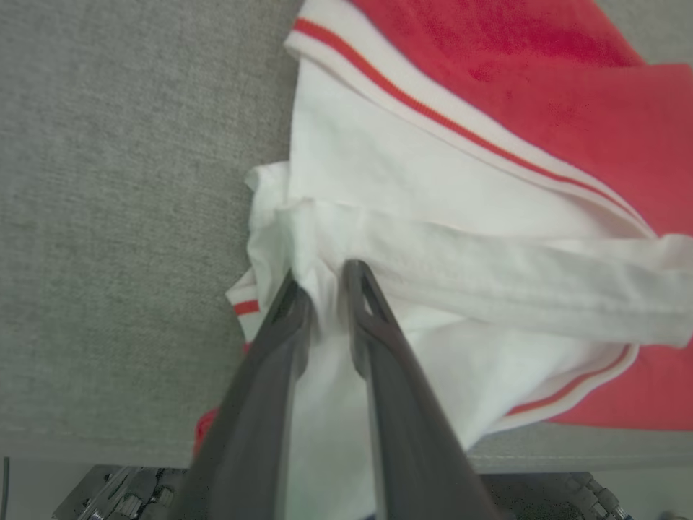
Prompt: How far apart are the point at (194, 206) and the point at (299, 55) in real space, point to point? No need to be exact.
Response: around 5 cm

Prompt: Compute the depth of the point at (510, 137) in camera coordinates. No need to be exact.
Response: around 14 cm

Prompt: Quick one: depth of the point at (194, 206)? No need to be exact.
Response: around 10 cm

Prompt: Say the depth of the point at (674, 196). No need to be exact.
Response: around 18 cm

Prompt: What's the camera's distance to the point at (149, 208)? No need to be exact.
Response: around 9 cm

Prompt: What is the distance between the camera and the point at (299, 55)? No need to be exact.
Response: around 10 cm

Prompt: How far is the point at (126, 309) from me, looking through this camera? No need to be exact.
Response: around 9 cm

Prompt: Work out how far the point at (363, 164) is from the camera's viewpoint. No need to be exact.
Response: around 11 cm

